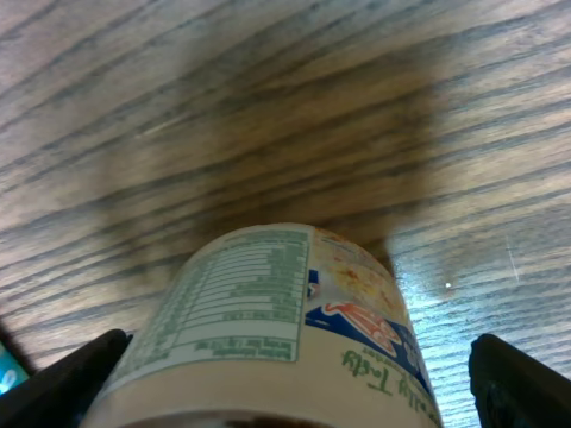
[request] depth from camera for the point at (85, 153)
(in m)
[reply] 0.099
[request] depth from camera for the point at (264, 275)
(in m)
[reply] 0.074
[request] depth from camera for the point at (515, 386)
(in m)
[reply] 0.073
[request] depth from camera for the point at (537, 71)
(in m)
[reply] 0.081
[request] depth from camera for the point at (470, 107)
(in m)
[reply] 0.086
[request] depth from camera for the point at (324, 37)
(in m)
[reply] 0.083
